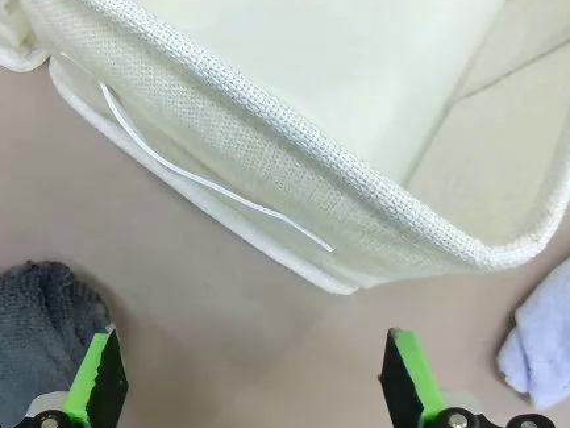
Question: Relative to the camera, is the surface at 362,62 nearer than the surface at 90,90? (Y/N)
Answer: N

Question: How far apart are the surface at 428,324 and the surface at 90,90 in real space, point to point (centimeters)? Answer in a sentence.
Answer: Measured in 3D, the distance from the surface at 428,324 to the surface at 90,90 is 22.5 cm.

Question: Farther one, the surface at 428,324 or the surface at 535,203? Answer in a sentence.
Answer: For the surface at 428,324 versus the surface at 535,203, the deeper object is the surface at 428,324.

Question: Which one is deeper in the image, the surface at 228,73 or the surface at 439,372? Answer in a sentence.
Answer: Comparing how far the surface at 439,372 and the surface at 228,73 are from the camera, the farther is the surface at 439,372.

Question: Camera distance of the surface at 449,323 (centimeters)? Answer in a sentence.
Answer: The surface at 449,323 is at a depth of 27.6 cm.

